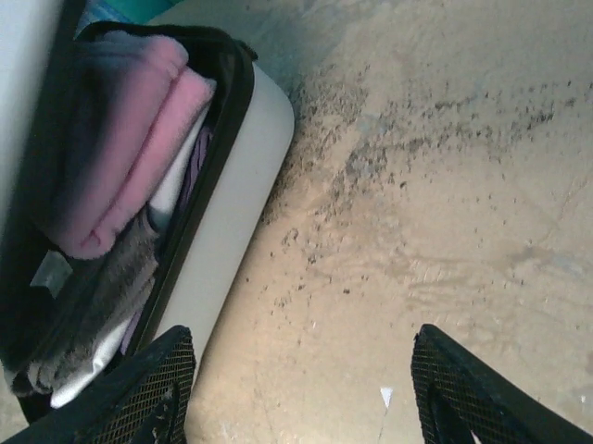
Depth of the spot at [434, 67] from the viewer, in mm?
approximately 288 mm
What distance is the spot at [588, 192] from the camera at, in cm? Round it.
approximately 22 cm
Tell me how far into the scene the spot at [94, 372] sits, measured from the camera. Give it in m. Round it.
approximately 0.32 m
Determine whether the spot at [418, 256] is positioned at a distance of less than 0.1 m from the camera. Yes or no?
no
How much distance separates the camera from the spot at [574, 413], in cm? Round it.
approximately 20 cm
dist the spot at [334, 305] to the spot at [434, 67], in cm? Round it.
approximately 21 cm
